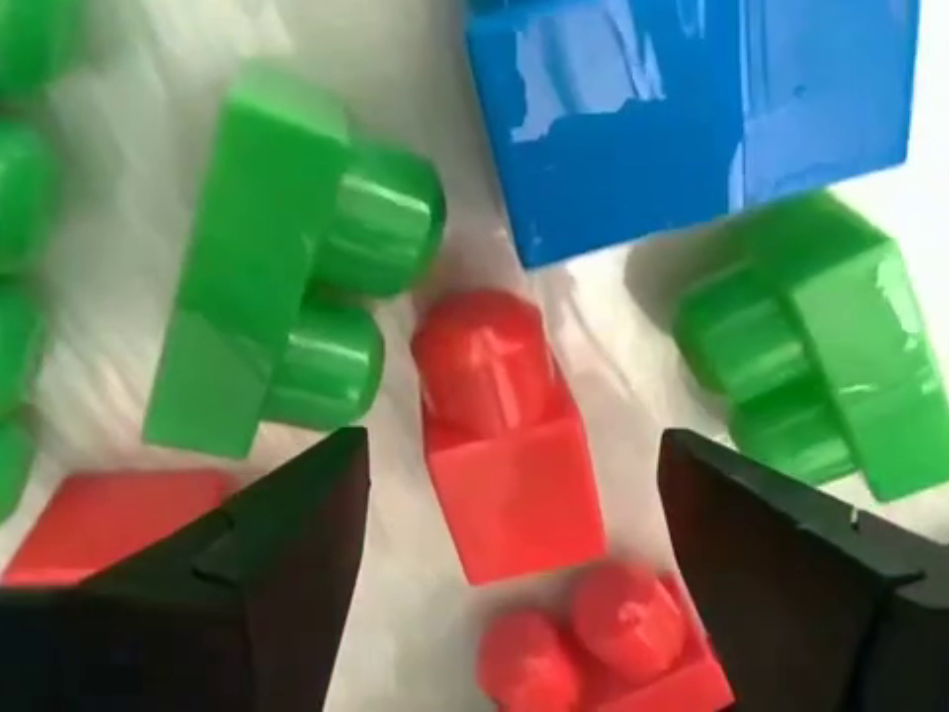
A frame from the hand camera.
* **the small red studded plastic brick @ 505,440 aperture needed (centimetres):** 3.1
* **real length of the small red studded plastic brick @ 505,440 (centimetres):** 6.2
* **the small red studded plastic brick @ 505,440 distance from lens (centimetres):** 12.8
